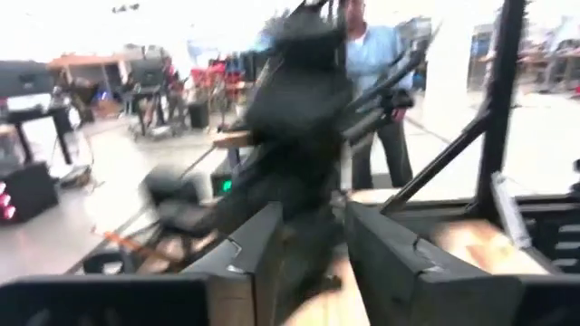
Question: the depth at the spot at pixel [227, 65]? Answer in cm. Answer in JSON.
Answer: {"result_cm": 492}

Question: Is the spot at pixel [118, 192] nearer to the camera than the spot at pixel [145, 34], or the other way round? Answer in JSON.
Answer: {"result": "spot at pixel [118, 192]"}

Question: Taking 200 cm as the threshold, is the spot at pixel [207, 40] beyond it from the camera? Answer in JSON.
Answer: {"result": true}

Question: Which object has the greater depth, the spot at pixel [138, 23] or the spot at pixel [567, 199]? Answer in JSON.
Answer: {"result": "spot at pixel [138, 23]"}

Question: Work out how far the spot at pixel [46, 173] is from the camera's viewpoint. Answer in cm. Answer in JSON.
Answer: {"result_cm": 301}

